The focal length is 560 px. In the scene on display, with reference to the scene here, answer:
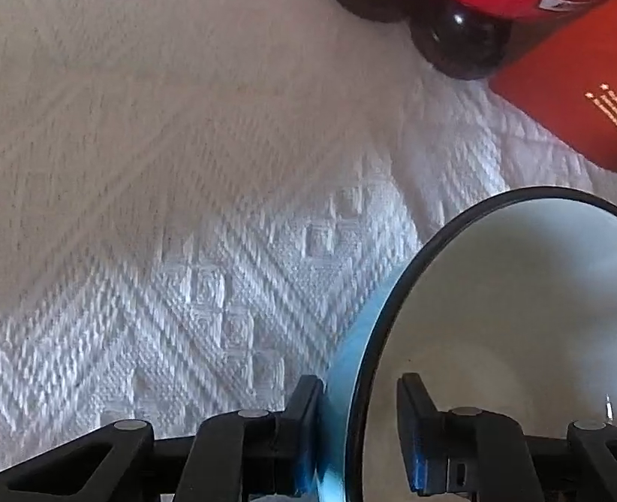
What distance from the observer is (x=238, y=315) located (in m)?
0.17

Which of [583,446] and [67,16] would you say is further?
[67,16]

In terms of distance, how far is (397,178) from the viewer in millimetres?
204

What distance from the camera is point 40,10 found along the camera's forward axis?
15.8cm

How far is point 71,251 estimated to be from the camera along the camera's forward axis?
0.16 m

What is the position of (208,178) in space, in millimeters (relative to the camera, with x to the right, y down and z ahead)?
(-32, -23, 179)

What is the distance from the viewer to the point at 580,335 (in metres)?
0.19

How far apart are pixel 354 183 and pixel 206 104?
5.9 centimetres

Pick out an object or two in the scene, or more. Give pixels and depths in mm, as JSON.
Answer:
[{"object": "bowl", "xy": [545, 343], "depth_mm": 189}, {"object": "textured cloth", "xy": [117, 147], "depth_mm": 169}]

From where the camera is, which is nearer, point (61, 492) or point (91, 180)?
point (61, 492)

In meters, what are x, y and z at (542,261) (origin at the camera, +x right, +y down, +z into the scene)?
(0.080, 0.004, 0.181)

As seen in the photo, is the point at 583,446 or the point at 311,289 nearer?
the point at 583,446

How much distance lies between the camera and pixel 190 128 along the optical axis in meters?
0.18

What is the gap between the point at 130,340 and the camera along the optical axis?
0.16 metres

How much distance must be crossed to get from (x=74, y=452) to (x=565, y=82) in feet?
0.72

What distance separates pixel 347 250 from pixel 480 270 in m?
0.05

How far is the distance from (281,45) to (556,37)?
107 mm

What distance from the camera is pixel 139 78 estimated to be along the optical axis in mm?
174
